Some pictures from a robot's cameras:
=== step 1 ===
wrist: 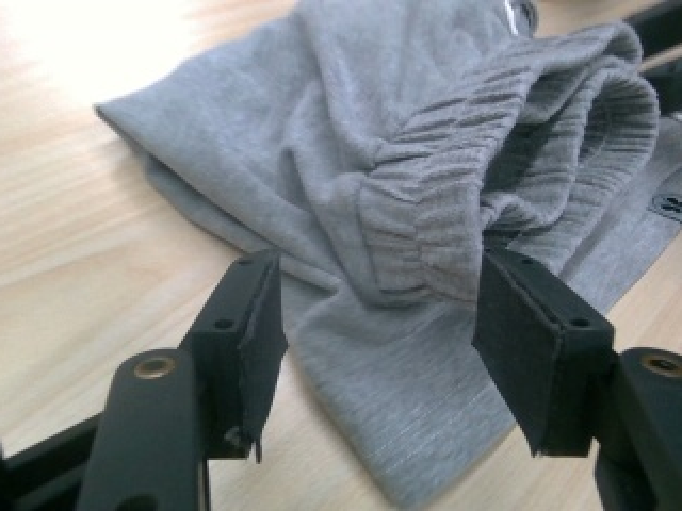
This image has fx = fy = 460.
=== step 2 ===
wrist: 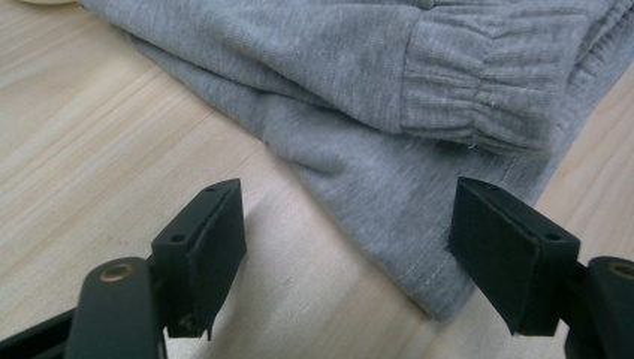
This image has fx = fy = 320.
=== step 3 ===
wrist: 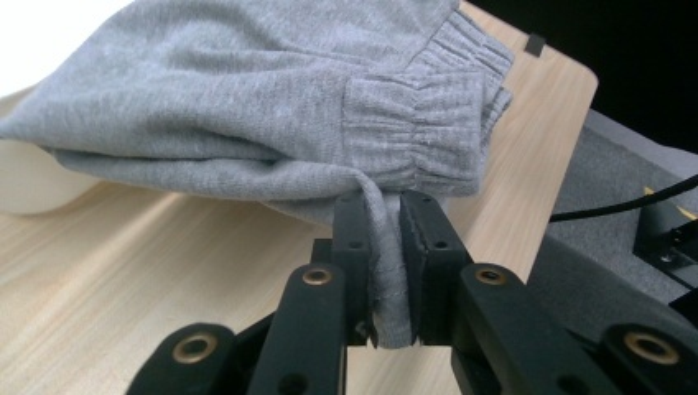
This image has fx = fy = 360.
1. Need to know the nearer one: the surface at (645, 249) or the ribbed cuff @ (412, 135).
ribbed cuff @ (412, 135)
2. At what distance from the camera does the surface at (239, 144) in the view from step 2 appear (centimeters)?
12.3
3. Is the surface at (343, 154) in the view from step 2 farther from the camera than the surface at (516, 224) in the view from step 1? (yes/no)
No
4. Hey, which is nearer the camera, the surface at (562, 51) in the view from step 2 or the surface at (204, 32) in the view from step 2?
surface at (562, 51) in the view from step 2
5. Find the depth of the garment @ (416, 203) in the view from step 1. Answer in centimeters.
13.2
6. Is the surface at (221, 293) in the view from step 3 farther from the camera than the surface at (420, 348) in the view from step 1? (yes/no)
Yes
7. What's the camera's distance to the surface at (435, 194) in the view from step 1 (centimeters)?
12.6
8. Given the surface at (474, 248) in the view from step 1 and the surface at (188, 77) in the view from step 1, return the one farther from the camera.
surface at (188, 77) in the view from step 1
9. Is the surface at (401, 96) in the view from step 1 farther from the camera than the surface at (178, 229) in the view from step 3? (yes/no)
No
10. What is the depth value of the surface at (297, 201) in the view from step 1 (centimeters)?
17.3
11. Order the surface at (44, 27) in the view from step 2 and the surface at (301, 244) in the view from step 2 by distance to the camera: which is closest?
surface at (301, 244) in the view from step 2
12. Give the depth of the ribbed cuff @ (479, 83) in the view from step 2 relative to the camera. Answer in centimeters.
9.6
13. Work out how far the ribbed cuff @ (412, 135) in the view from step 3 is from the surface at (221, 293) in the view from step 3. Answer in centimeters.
15.7
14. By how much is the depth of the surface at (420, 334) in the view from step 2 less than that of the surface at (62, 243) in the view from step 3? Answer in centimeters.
11.5
